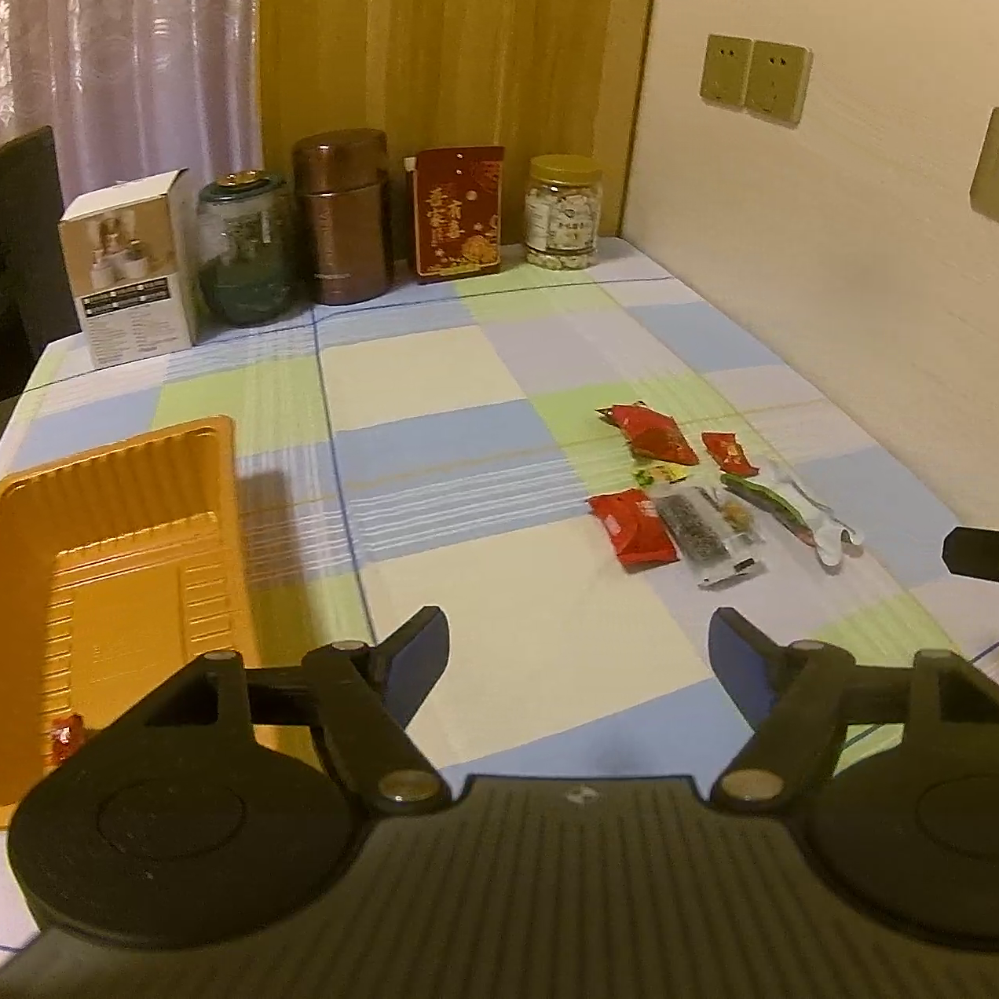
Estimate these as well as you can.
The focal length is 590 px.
1. So how far away from us is the red packet at (637, 532) in this picture?
a: 18cm
b: 38cm
b
2. So how far away from us is the white box in this picture?
a: 72cm
b: 42cm
b
3. So how far away from us is the brown canister in this picture?
a: 12cm
b: 111cm
c: 53cm
d: 26cm
c
4. So how far away from us is the orange tray in this picture?
a: 31cm
b: 15cm
a
